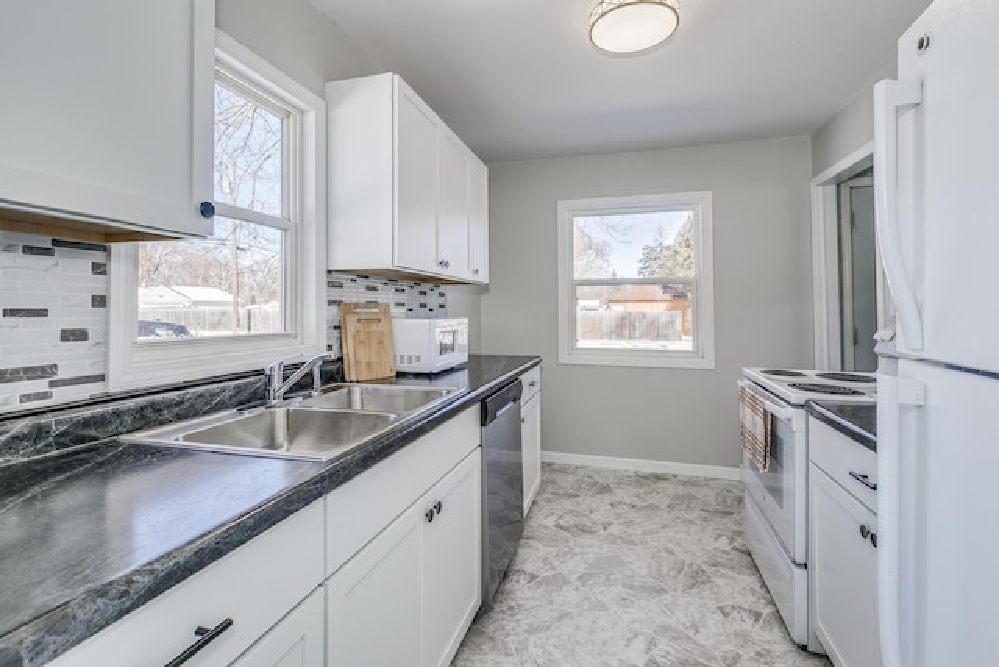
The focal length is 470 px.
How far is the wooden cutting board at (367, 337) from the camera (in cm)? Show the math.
Edge pixels: (364, 302), (370, 381)
True size ≈ 35.6 cm
Size in pixels = √((370 - 364)² + (381 - 302)²) = 79 px
Depth = focal length · true size / size in pixels = 470 · 35.6 / 79 = 211.8 cm
